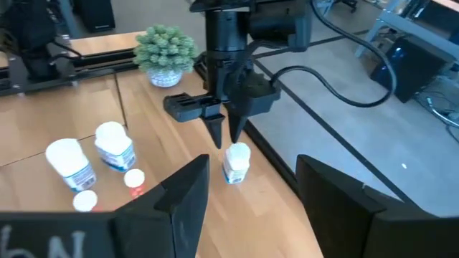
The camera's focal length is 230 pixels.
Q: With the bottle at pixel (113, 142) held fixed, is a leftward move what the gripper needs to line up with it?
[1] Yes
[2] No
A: 1
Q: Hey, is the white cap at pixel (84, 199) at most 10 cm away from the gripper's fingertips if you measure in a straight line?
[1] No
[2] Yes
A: 1
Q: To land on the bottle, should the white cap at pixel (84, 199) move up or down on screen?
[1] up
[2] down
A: 1
